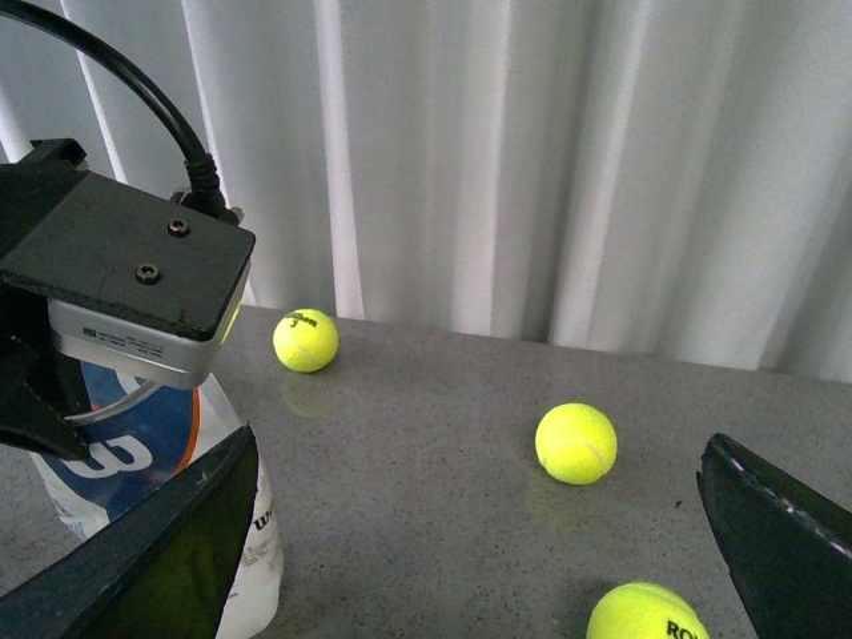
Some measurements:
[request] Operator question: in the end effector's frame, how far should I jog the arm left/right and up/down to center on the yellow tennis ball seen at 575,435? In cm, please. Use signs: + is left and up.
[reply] [-11.2, -22.3]
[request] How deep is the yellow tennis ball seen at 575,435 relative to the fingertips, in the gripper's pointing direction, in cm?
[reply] 25.2
